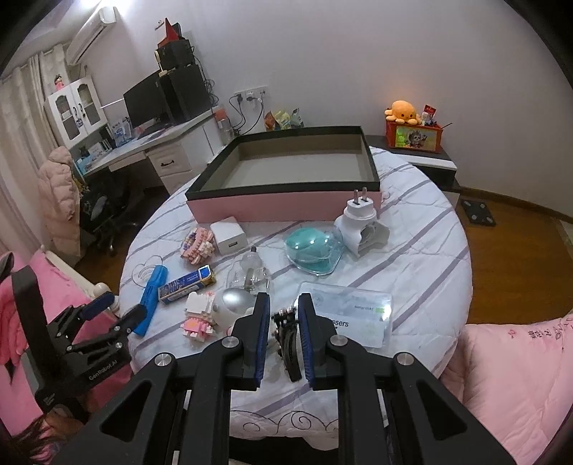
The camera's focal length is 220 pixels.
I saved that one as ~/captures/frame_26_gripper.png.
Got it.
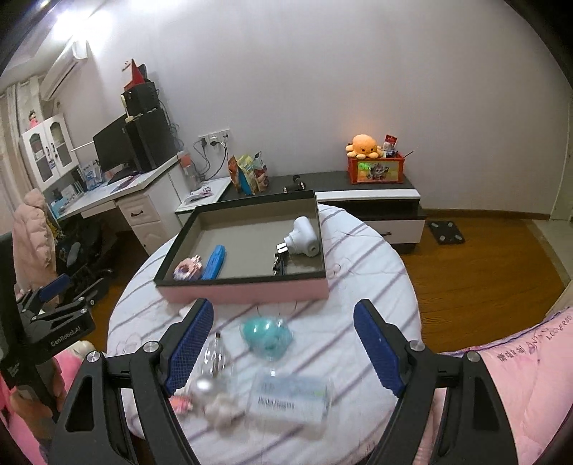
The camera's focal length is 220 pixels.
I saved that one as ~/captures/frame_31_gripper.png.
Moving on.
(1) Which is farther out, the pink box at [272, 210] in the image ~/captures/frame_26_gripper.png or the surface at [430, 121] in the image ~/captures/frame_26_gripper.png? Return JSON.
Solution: {"value": "surface at [430, 121] in the image ~/captures/frame_26_gripper.png"}
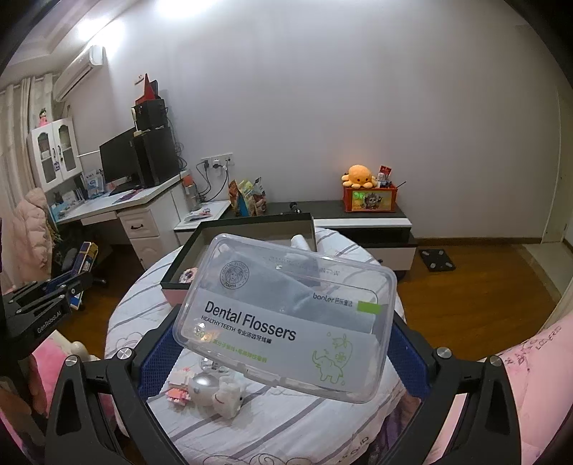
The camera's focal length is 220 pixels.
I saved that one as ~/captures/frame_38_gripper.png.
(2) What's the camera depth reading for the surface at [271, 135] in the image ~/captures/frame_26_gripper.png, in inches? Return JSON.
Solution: {"value_in": 17.6}
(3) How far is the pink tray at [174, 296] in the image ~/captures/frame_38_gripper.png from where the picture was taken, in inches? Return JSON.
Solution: {"value_in": 14.2}
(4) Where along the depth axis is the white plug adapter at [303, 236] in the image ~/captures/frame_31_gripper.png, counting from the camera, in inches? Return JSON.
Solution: {"value_in": 14.2}
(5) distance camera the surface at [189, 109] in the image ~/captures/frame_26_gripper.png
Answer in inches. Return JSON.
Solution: {"value_in": 43.5}
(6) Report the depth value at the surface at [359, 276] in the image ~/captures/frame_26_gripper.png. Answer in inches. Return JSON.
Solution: {"value_in": 8.9}
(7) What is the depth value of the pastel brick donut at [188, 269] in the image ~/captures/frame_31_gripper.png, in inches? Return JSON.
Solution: {"value_in": 15.3}
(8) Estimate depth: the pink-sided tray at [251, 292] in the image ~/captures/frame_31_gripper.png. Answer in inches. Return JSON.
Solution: {"value_in": 12.4}
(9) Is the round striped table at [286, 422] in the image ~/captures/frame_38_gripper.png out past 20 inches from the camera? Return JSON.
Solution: {"value": false}
